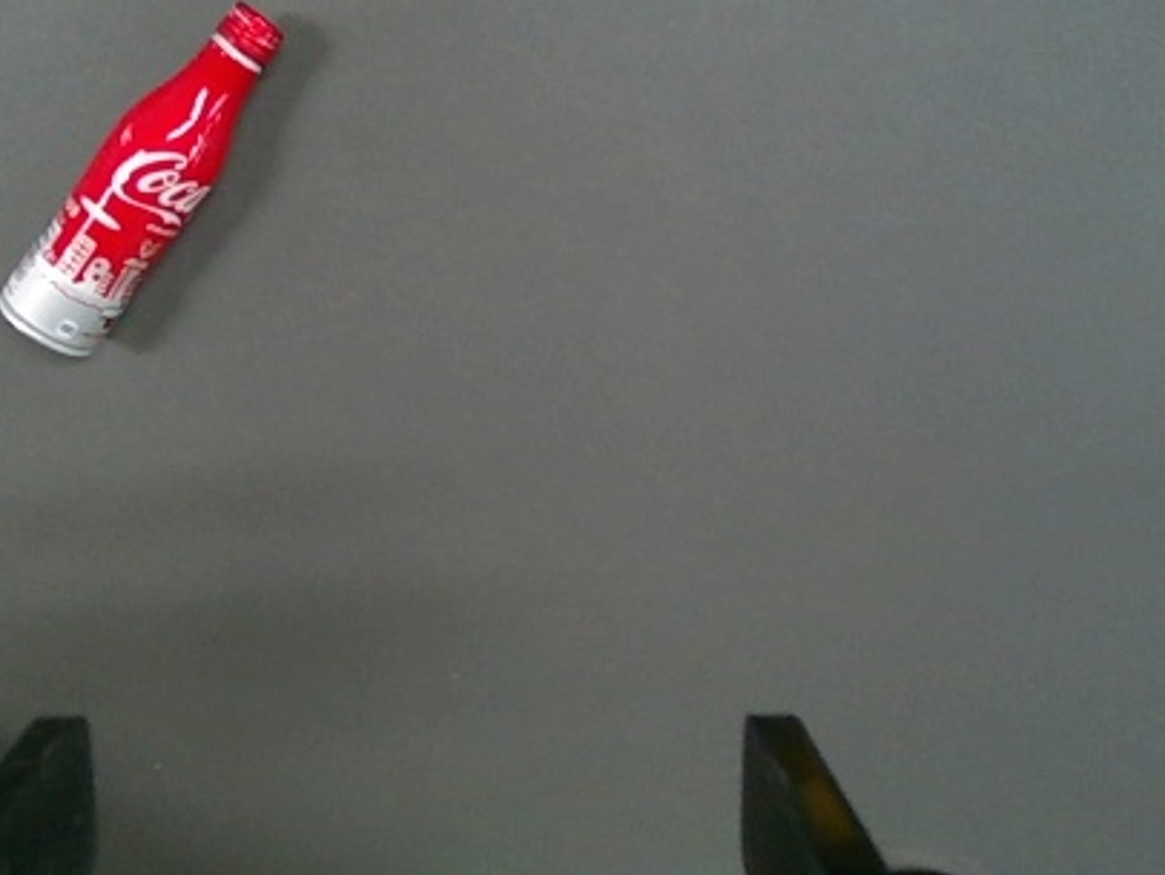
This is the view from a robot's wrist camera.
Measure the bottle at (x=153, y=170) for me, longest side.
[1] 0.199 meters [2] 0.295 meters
1
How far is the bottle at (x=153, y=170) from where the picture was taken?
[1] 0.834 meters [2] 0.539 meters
2
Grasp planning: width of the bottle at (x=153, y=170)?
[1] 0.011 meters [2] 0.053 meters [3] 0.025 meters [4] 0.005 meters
2
